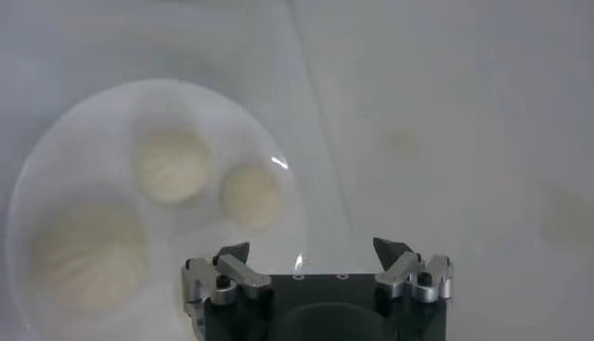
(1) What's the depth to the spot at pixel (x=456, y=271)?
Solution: About 466 mm from the camera.
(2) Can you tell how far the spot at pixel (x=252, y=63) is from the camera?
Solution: The camera is 466 mm from the spot at pixel (x=252, y=63).
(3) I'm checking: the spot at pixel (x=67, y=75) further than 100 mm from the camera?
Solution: yes
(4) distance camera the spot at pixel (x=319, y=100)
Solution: Somewhere near 574 mm.
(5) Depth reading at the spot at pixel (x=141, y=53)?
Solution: Looks like 338 mm.
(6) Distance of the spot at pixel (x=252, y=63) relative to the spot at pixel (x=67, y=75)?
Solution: Roughly 249 mm in a straight line.
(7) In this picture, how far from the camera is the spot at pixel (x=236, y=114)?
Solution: That's 384 mm.
